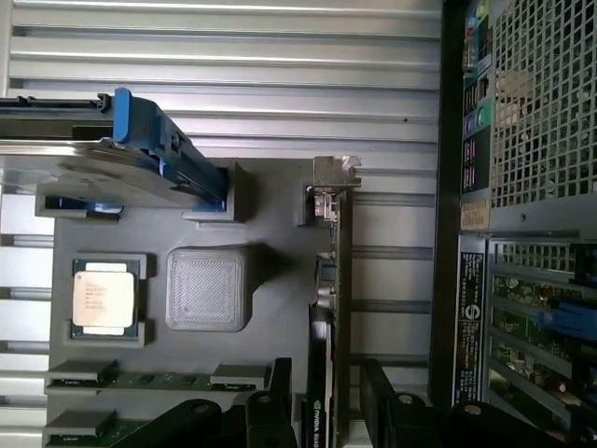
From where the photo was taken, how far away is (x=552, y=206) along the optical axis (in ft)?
0.516

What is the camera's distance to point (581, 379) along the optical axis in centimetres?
13.4

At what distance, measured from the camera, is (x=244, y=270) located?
128 mm

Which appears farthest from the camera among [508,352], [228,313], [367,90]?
[367,90]

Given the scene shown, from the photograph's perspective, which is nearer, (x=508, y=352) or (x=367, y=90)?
(x=508, y=352)

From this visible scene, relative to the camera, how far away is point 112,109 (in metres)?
0.119

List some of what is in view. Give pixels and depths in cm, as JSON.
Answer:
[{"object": "gpu", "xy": [331, 279], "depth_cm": 19.5}]

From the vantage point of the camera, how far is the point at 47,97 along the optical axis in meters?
0.280

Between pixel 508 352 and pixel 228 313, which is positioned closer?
pixel 228 313

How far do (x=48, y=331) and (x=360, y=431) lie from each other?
244mm

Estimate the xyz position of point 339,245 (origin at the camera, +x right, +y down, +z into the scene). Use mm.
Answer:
(22, 9, 193)

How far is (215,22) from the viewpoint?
0.280 meters

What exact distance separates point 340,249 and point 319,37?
177 mm

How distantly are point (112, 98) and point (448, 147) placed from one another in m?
0.213

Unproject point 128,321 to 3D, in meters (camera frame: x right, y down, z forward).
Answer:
(-0.117, 0.064, 0.251)

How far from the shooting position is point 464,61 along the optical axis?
0.809ft

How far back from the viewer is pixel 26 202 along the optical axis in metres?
0.276

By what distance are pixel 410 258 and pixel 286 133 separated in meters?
0.131
